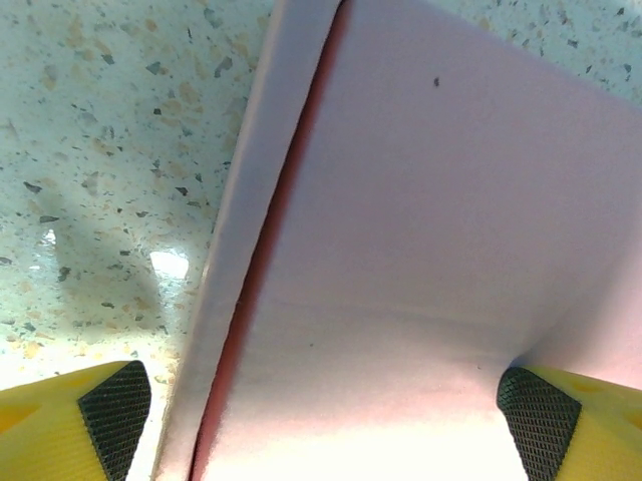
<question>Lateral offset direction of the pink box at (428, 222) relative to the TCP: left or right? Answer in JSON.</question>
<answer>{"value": "right"}</answer>
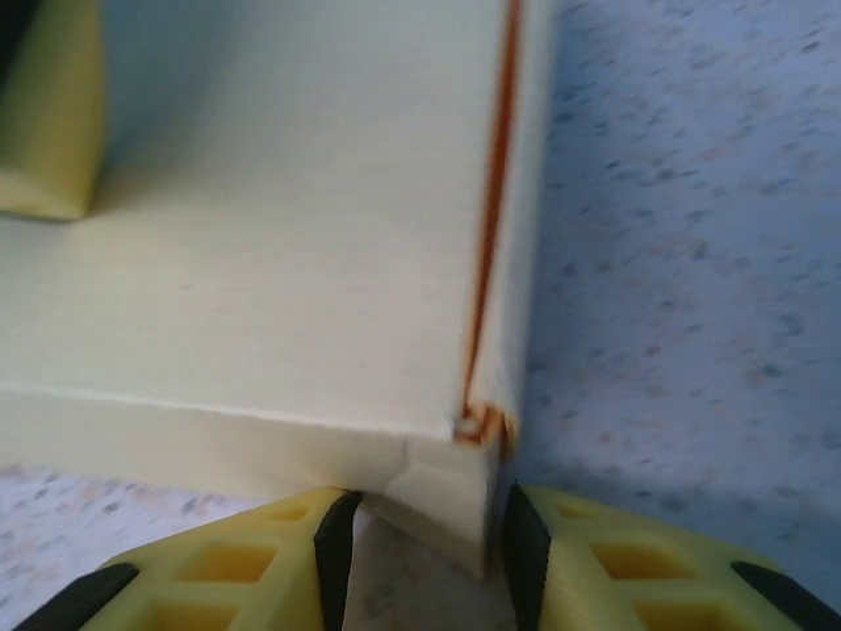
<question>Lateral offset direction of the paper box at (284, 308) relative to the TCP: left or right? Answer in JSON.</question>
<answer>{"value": "left"}</answer>
